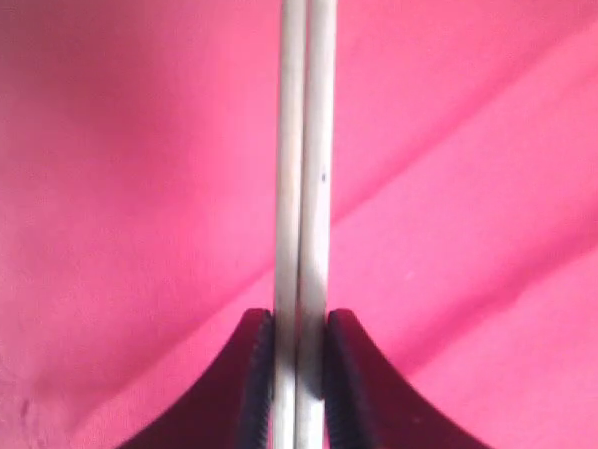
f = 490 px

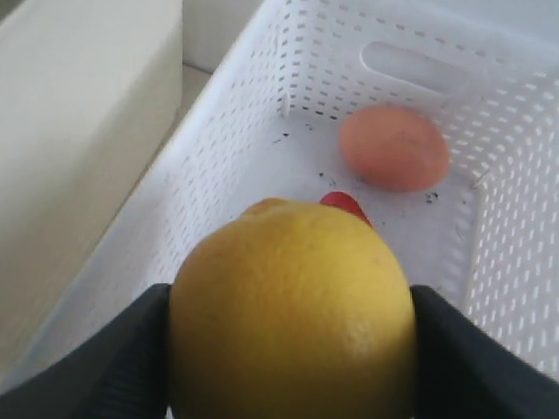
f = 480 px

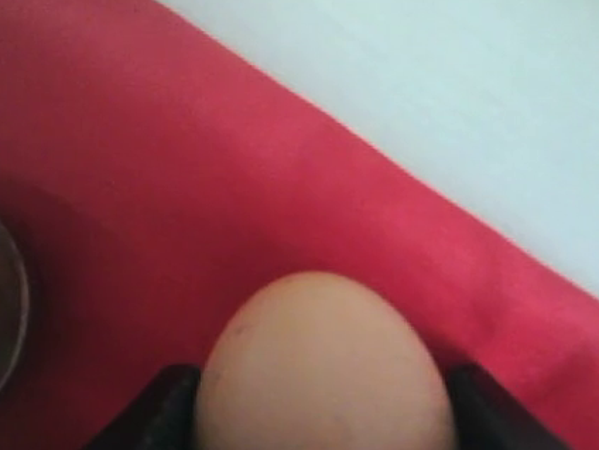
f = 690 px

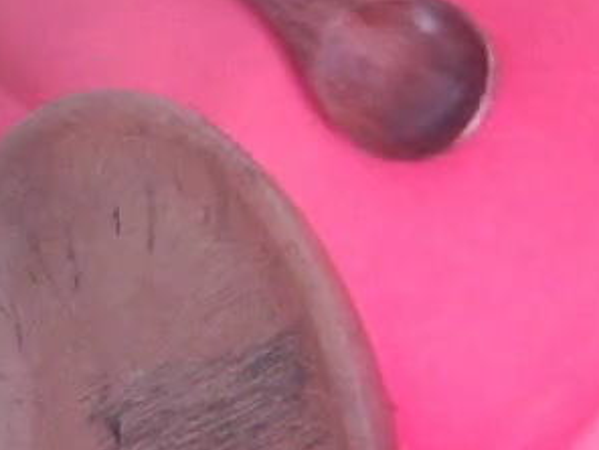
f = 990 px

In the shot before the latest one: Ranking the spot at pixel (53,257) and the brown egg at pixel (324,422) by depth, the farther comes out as the spot at pixel (53,257).
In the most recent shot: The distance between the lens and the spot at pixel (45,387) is 170 mm.
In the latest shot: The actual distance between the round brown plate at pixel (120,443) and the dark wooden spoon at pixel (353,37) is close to 135 mm.
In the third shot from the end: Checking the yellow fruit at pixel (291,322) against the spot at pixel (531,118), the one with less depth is the yellow fruit at pixel (291,322).
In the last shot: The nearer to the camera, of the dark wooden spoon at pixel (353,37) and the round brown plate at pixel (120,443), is the round brown plate.
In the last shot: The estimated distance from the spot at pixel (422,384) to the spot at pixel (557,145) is 67 mm.
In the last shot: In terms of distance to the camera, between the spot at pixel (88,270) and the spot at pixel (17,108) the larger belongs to the spot at pixel (17,108).
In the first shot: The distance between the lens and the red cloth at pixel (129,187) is 161 mm.
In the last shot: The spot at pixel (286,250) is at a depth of 127 mm.
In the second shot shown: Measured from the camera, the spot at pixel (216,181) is 220 mm away.
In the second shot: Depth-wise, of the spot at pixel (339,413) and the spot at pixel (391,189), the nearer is the spot at pixel (339,413).
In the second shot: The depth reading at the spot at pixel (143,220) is 155 mm.
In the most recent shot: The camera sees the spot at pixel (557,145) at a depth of 240 mm.
